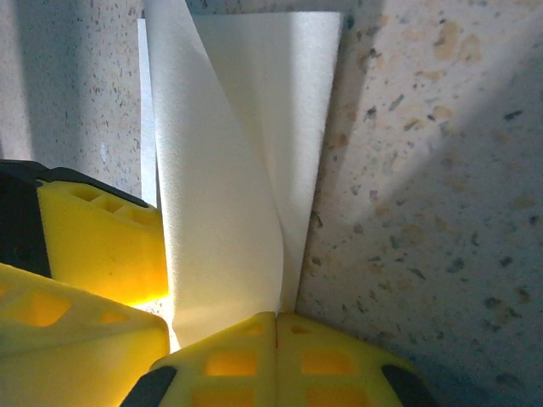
- To grab the paper at <221, 170>, do I steer left or right?
- Left
- How much farther forward along the tool axis is the paper at <221, 170> than the fingertips (centimetres)?
- 1.8 centimeters
- For the tool to point directly at the paper at <221, 170>, does it move up or down in the camera picture?
- Up
